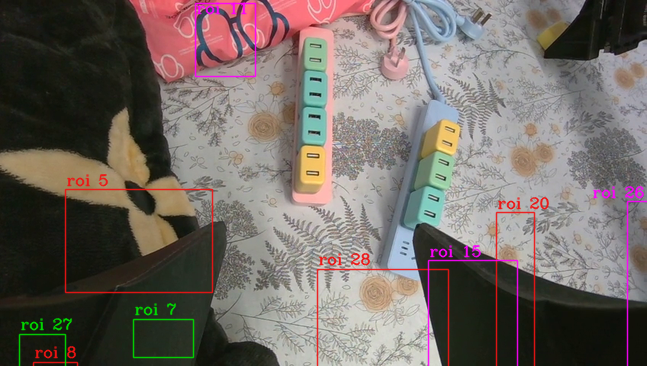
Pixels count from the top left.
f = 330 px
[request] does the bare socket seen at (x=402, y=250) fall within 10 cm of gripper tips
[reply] Nope.
